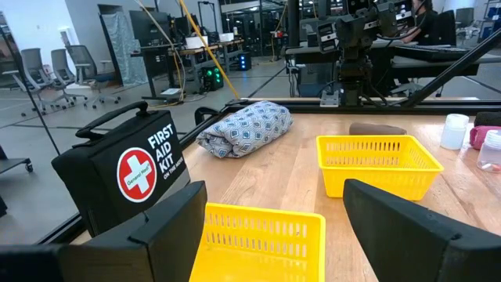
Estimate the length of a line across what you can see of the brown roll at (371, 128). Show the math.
Real size: about 11.1 cm
Edges: (349, 128), (402, 128)
Size in pixels = 402 - 349 = 53 px
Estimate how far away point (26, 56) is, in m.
4.119
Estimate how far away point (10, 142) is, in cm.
316.5
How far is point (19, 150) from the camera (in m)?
2.904
